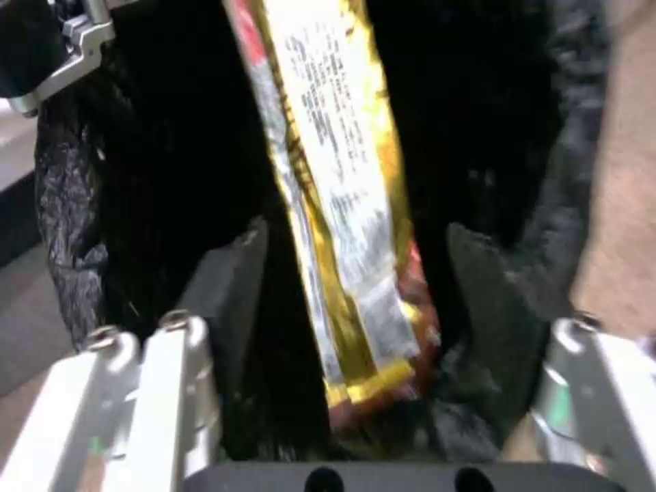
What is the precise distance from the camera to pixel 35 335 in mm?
548

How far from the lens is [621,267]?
421 mm

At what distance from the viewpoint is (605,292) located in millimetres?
410

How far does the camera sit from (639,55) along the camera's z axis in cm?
62.9

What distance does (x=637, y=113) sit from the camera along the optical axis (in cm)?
55.1

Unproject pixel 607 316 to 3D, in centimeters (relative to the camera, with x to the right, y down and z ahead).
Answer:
(33.3, 6.2, 39.5)

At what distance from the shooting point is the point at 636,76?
0.60m

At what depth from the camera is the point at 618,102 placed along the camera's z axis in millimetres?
576

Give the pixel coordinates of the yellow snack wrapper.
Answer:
(335, 178)

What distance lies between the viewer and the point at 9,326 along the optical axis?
52.2 centimetres

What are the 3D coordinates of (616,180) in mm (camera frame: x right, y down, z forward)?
(428, -74, 493)
